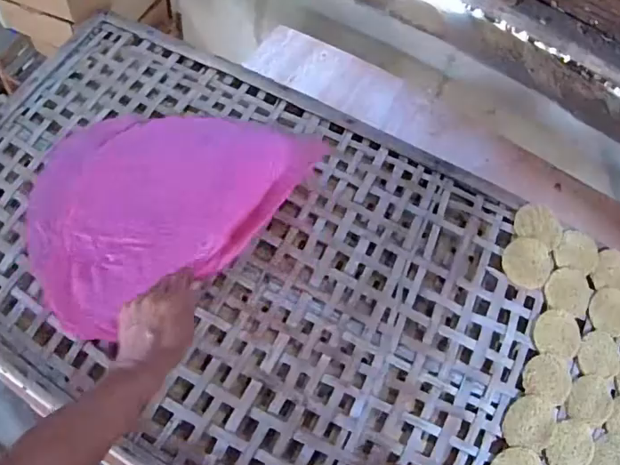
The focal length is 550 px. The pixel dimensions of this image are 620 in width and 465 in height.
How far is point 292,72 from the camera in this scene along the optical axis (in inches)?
35.51

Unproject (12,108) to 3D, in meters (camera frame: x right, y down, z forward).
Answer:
(-0.477, -0.191, 0.768)

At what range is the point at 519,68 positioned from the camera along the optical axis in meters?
0.936

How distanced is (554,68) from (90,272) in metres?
0.868

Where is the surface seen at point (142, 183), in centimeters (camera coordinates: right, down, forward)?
(-23.5, -6.7, 74.1)

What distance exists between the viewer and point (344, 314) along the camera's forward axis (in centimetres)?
71.3

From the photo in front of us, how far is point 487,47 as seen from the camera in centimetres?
95.6

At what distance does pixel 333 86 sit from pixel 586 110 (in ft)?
1.520

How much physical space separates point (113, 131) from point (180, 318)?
0.361 metres

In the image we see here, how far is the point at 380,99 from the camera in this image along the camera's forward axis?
2.933 feet

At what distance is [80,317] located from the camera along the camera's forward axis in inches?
25.33

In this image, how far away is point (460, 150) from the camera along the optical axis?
33.75 inches

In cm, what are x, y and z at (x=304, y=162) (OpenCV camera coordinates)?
(-0.8, -10.3, 80.0)

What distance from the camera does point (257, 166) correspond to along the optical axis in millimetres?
781

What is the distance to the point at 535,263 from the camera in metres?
0.755
